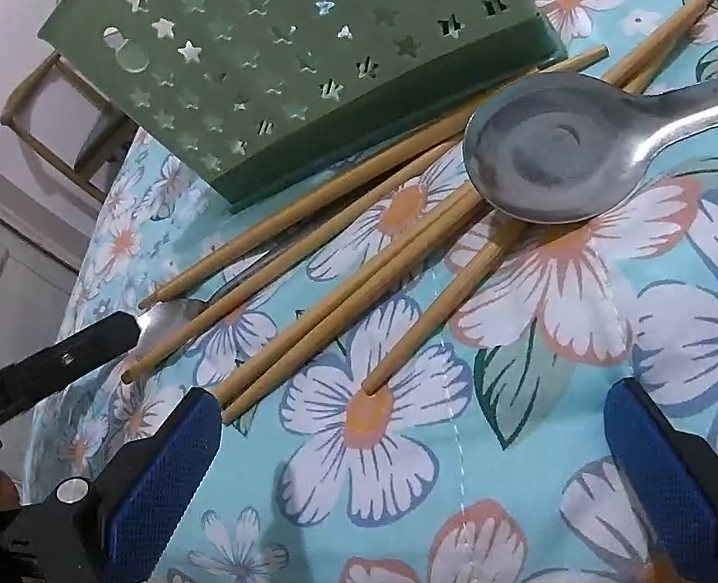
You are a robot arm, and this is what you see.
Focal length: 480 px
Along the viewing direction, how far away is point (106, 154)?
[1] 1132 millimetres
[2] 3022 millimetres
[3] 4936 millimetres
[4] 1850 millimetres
1
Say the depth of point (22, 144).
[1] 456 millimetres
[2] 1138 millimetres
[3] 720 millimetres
2
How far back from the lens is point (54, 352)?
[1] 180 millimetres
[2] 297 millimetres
1
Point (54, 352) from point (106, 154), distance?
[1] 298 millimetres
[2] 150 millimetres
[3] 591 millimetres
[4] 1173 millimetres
4
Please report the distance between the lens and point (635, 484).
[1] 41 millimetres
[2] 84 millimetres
2
